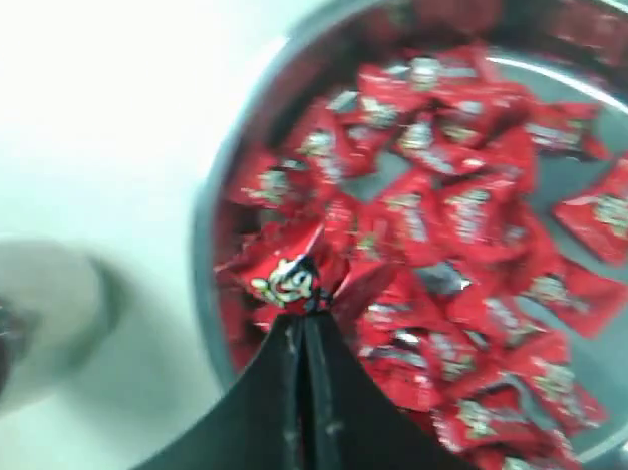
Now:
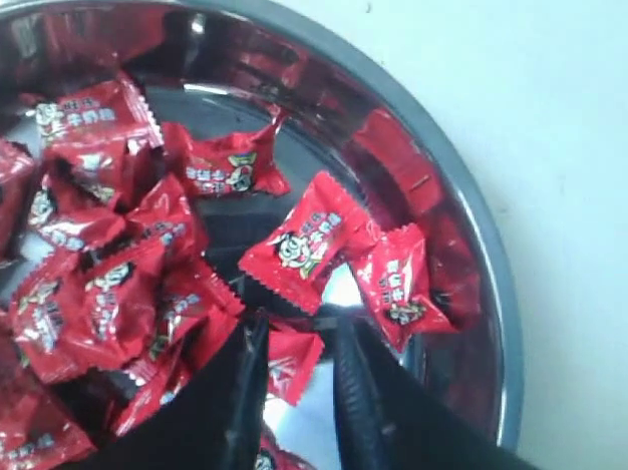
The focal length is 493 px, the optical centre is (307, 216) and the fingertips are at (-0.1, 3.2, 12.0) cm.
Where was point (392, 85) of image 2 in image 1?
out of view
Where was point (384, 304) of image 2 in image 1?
out of view
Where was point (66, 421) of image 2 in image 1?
[421, 296]
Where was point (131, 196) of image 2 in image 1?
[487, 140]
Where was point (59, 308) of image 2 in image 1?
[425, 213]
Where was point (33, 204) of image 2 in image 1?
[409, 133]
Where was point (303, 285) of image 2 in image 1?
[612, 239]
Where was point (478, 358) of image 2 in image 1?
out of view
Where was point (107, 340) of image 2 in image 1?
[470, 242]
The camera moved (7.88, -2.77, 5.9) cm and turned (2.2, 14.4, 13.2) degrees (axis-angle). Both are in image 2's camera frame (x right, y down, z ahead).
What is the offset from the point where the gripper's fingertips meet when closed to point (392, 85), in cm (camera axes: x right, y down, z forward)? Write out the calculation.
Same point in image 1: out of view, so can't triangulate
Depth: about 15.4 cm
Right of the camera = (x - centre x) * depth / focal length = (392 - 307) * 15.4 / 493 = 2.7 cm
Down from the camera = (y - centre y) * depth / focal length = (85 - 216) * 15.4 / 493 = -4.1 cm
Offset = (right, down, depth) - fingertips = (2.7, -4.1, 15.4) - (-0.1, 3.2, 12.0) = (2.8, -7.3, 3.4) cm
Between the fingers? no
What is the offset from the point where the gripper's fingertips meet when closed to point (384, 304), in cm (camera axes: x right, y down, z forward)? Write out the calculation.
Same point in image 1: out of view, so can't triangulate
Depth: about 17.2 cm
Right of the camera = (x - centre x) * depth / focal length = (384 - 307) * 17.2 / 493 = 2.7 cm
Down from the camera = (y - centre y) * depth / focal length = (304 - 216) * 17.2 / 493 = 3.1 cm
Offset = (right, down, depth) - fingertips = (2.7, 3.1, 17.2) - (-0.1, 3.2, 12.0) = (2.8, -0.1, 5.2) cm
Between the fingers? no
